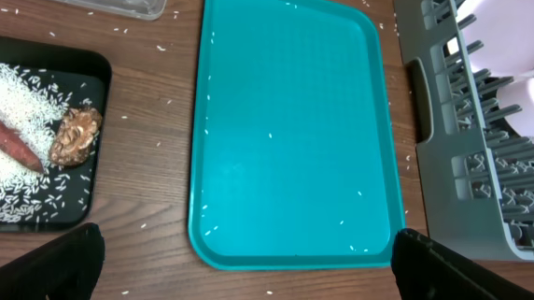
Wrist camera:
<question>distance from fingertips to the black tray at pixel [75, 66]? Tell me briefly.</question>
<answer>The black tray at pixel [75, 66] is 32.7 centimeters away.</answer>
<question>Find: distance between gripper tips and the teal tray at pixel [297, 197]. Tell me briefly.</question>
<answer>It measures 31.3 centimeters.</answer>
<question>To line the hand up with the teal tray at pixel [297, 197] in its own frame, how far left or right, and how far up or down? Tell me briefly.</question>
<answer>Go 6.3 centimeters to the right and 17.9 centimeters down.</answer>
